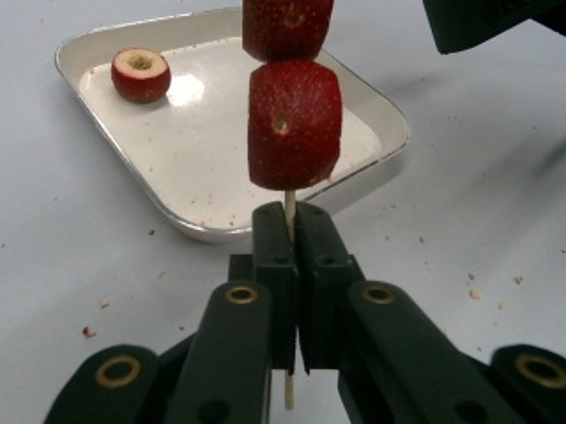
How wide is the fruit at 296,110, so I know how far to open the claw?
0.8 inches
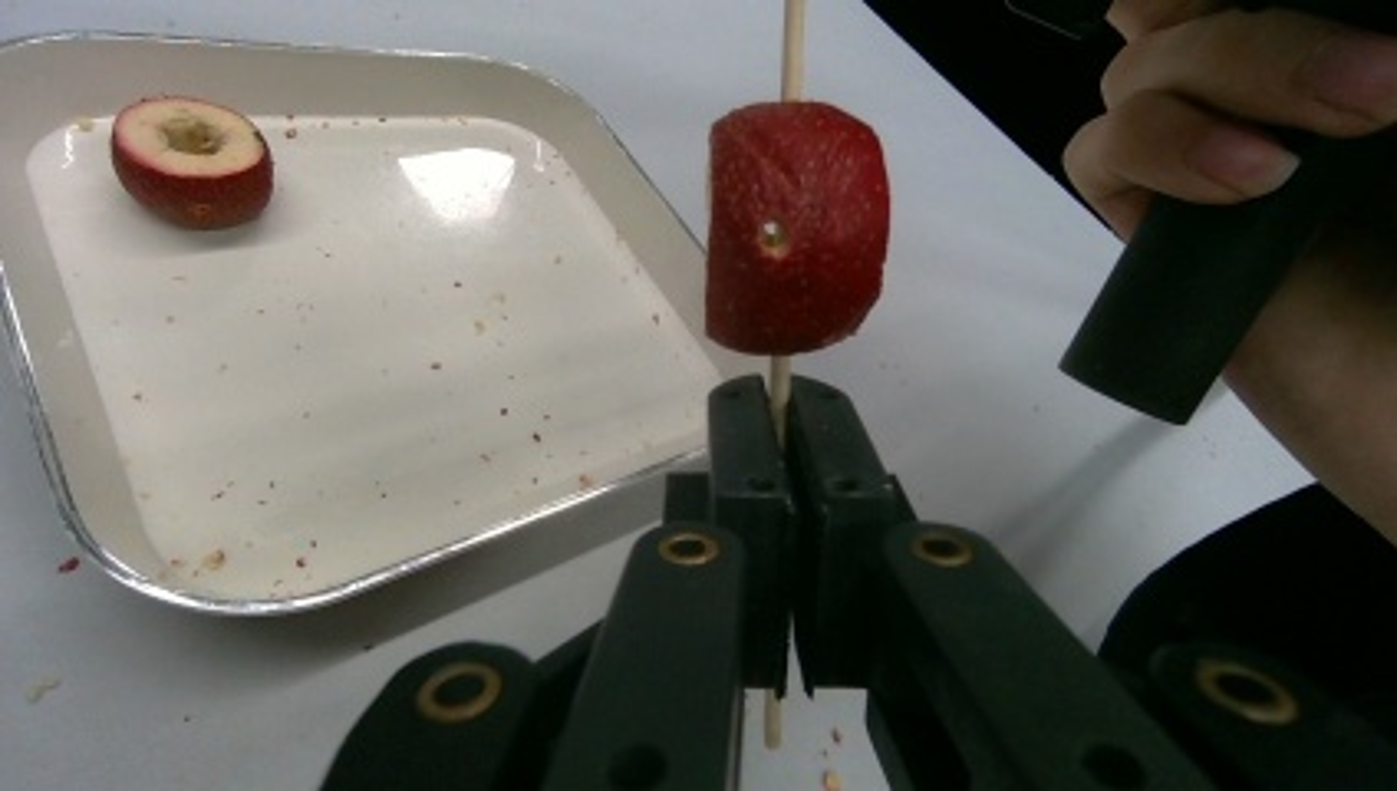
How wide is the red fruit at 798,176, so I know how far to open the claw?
0.8 inches
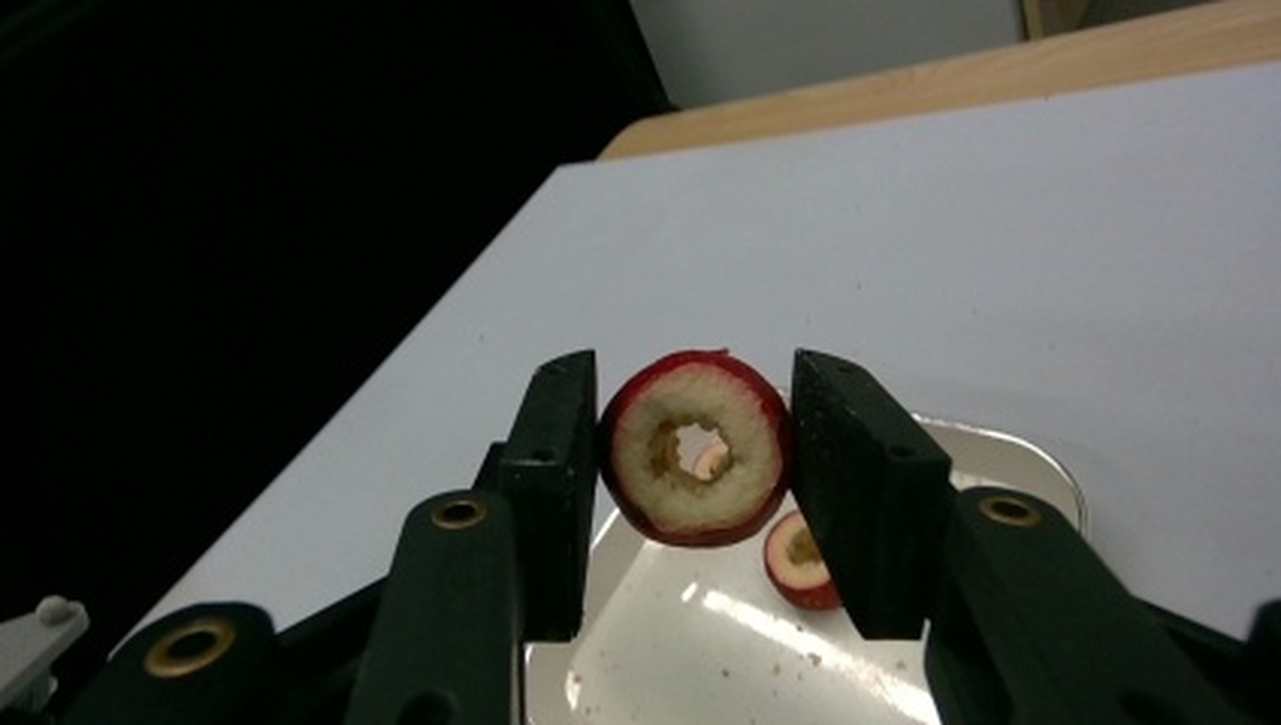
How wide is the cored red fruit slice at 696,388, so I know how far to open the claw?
0.9 inches
